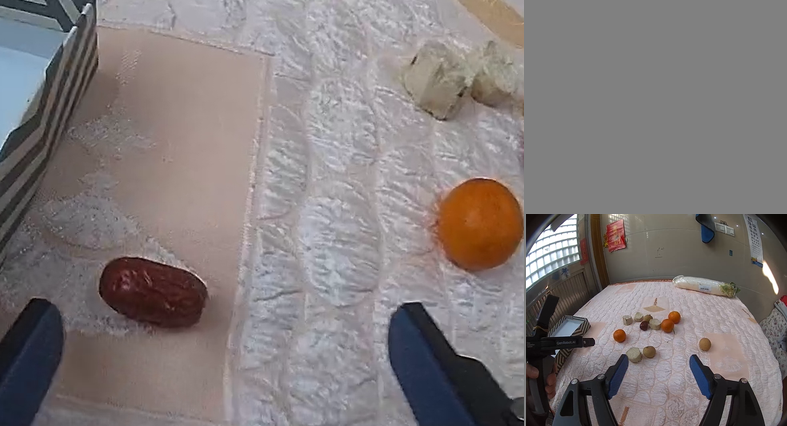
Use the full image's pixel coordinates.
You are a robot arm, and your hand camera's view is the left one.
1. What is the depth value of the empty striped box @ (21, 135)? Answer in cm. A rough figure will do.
11 cm.
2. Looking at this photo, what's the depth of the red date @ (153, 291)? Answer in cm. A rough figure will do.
12 cm.
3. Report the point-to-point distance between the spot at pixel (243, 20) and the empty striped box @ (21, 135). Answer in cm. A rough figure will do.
11 cm.
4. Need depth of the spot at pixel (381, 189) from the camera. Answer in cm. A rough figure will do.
17 cm.
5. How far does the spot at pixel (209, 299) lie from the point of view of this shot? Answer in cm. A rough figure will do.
14 cm.
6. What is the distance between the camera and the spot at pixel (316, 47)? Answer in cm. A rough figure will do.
19 cm.
